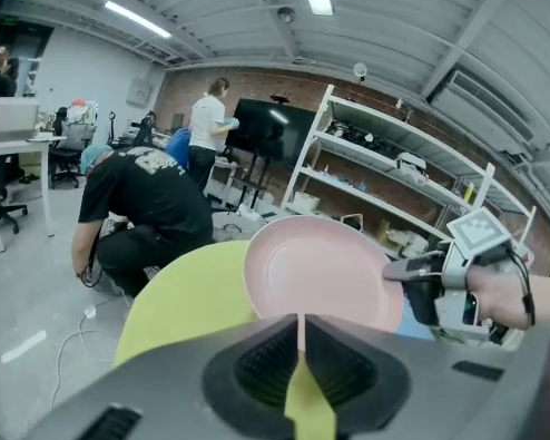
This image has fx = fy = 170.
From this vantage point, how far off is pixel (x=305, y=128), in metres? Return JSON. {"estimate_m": 1.867}
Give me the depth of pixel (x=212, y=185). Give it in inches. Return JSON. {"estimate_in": 117.5}
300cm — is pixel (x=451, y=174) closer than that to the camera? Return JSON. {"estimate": true}
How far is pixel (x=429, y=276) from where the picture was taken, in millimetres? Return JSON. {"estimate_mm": 158}
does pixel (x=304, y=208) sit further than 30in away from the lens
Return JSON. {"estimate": true}
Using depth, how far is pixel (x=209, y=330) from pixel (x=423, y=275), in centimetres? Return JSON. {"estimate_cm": 29.7}
